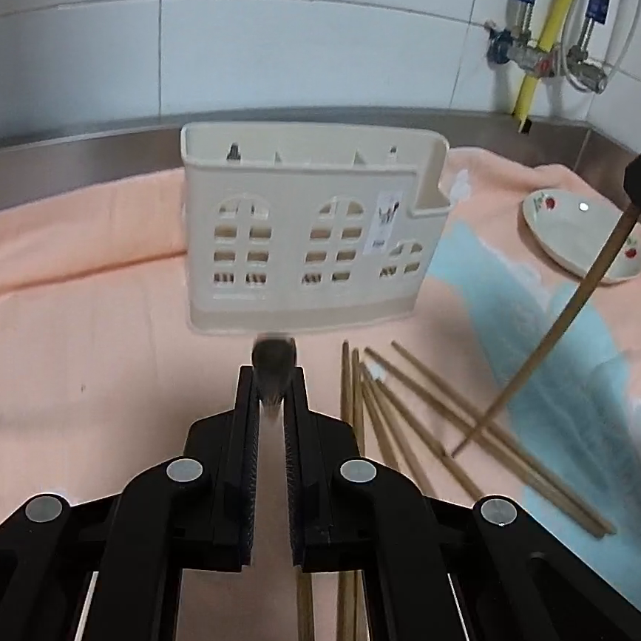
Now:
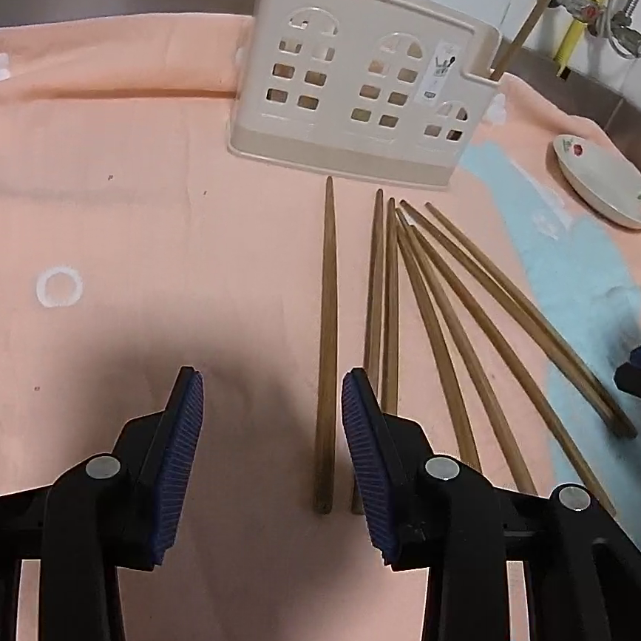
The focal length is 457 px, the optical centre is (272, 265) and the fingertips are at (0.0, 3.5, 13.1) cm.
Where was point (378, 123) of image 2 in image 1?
[331, 281]
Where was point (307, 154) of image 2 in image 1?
[266, 321]
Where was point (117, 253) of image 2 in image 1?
[103, 471]
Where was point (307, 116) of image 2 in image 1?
[259, 290]
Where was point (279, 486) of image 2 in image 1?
out of view
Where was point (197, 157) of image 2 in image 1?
[162, 345]
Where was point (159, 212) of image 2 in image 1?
[134, 421]
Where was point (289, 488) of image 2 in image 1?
out of view
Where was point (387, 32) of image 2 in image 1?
[322, 200]
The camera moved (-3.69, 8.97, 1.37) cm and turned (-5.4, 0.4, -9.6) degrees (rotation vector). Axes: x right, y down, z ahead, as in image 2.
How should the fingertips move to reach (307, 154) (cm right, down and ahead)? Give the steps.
In image 1: (266, 321)
Lens distortion: small
Without the rotation = (266, 321) rotated by (5.4, -0.4, 9.6) degrees = (257, 276)
Shift in y = 276 - 154 = 122 px
Pixels from centre = 276 - 265 = 11 px
Depth = (focal length * move down - pixels from centre * move ahead) / shift = (457 * 8.97 - 11 * 1.37) / 122 = (4099.29 - 15.07) / 122 = 4084.22 / 122 = 33.5 cm
Right of the camera: about 2.6 cm
Down from the camera: about -8.3 cm
From the fingertips = (right, down, depth) - fingertips = (2.6, -8.3, 33.5) - (0.0, 3.5, 13.1) = (2.6, -11.8, 20.4) cm
Between the fingers? no
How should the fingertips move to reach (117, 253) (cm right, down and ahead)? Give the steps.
In image 1: (103, 471)
Lens distortion: too large to triangulate
Depth by eye: about 23.6 cm
Right of the camera: about -8.4 cm
Down from the camera: about -0.6 cm
From the fingertips = (right, down, depth) - fingertips = (-8.4, -0.6, 23.6) - (0.0, 3.5, 13.1) = (-8.4, -4.1, 10.5) cm
Between the fingers? no
